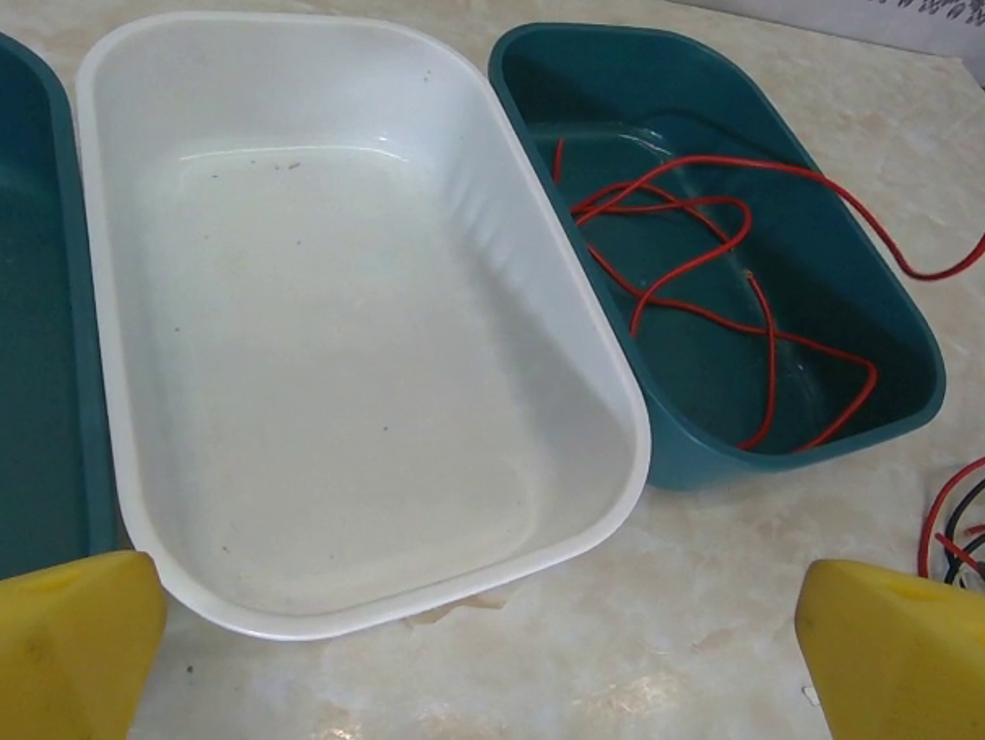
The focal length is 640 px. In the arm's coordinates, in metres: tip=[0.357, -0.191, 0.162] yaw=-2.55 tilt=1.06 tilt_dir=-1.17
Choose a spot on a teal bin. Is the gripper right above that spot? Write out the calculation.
Teal bin: pixel (636, 98)
Going straight down, the gripper lands at: (339, 685)
Error right in the image ≈ 0.131 m
Error up in the image ≈ 0.311 m
Image right, in the arm's axes = (cos(yaw), sin(yaw)) = (cos(-2.55), sin(-2.55)) = (-0.830, -0.558)
Image up, in the arm's axes = (-sin(yaw), cos(yaw)) = (0.558, -0.830)
Move = error right × image right + error up × image up = 0.131 × (-0.830, -0.558) + 0.311 × (0.558, -0.830) = (0.065, -0.331) m
New position = tip + move = (0.357, -0.191) + (0.065, -0.331) = (0.422, -0.522) m
Length of the move = √(0.065² + (-0.331)²) = 0.337 m
Lined up (within 0.02 m)? 0.337 ≥ 0.02, so no
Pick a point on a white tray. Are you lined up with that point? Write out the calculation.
White tray: pixel (376, 402)
Going straight down, the gripper lands at: (339, 685)
Error right in the image ≈ 0.001 m
Error up in the image ≈ 0.104 m
Image right, in the arm's axes = (cos(yaw), sin(yaw)) = (cos(-2.55), sin(-2.55)) = (-0.830, -0.558)
Image up, in the arm's axes = (-sin(yaw), cos(yaw)) = (0.558, -0.830)
Move = error right × image right + error up × image up = 0.001 × (-0.830, -0.558) + 0.104 × (0.558, -0.830) = (0.057, -0.087) m
New position = tip + move = (0.357, -0.191) + (0.057, -0.087) = (0.414, -0.278) m
Length of the move = √(0.057² + (-0.087)²) = 0.104 m
Lined up (within 0.02 m)? 0.104 ≥ 0.02, so no
